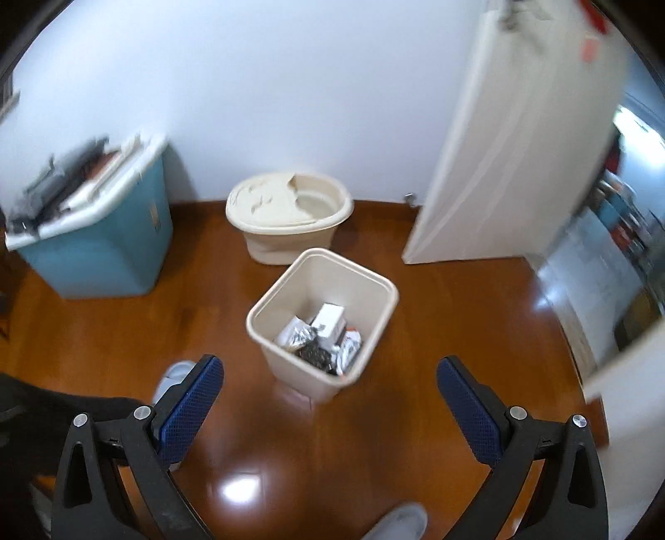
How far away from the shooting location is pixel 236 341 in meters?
0.632

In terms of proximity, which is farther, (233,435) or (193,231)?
(193,231)

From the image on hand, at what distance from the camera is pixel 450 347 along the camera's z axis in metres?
0.699

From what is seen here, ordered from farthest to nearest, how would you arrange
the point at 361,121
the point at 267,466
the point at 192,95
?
the point at 361,121 → the point at 192,95 → the point at 267,466

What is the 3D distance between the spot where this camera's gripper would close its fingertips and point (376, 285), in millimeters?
401

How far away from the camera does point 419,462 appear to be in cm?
48.7

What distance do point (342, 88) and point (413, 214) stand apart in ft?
2.047

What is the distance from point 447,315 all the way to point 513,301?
0.375 metres

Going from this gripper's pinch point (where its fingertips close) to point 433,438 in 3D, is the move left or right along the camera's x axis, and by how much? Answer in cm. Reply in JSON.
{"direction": "right", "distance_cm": 26.6}

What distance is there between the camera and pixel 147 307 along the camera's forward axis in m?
0.645

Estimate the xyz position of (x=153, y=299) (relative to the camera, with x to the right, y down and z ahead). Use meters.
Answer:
(-0.540, 0.042, 0.664)

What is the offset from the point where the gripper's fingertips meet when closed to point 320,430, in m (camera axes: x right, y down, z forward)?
(-0.019, 0.298, 0.399)

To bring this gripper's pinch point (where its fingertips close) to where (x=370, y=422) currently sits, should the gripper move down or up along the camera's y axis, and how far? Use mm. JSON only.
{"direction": "down", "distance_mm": 292}

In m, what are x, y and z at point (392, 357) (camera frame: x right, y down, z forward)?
(0.174, 0.194, 0.666)

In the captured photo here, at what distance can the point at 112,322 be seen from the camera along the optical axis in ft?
1.934

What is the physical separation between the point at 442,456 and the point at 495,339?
44.2cm

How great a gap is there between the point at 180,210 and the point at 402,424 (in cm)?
108.4

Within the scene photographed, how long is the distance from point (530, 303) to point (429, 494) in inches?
34.14

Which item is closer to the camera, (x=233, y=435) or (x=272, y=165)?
(x=233, y=435)

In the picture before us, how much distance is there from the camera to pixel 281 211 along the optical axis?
0.669 m

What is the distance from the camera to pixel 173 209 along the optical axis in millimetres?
898

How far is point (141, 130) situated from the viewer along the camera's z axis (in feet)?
2.061

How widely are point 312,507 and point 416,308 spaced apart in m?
0.635

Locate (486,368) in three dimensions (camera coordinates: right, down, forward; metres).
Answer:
(0.492, 0.255, 0.659)

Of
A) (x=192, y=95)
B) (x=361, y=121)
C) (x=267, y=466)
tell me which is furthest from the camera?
(x=361, y=121)

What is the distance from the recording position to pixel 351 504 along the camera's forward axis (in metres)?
0.415

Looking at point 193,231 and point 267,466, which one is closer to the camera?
point 267,466
